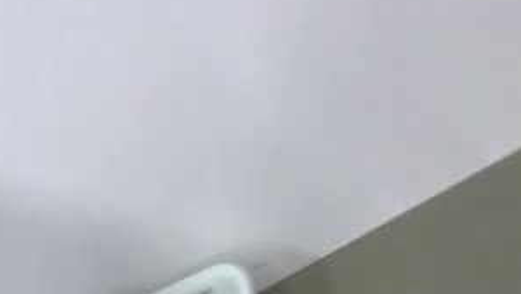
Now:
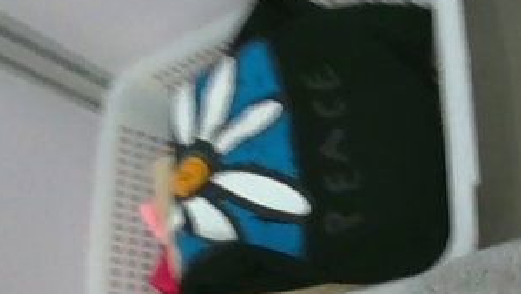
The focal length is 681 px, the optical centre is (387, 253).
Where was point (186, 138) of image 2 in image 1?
out of view
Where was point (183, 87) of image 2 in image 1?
out of view
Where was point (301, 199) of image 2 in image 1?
out of view
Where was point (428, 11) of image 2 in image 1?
out of view
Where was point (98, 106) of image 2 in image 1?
out of view
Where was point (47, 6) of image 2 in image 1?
out of view
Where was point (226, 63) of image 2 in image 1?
out of view
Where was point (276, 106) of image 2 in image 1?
out of view
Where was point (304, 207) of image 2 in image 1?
out of view
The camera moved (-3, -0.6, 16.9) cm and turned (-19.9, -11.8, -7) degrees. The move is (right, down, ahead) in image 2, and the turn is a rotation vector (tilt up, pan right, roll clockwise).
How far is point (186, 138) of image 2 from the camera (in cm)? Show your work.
Match in image 1: out of view, so can't triangulate
Depth by eye ≈ 57.1 cm
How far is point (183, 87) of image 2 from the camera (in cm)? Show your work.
Match in image 1: out of view, so can't triangulate
Depth by eye ≈ 59.3 cm
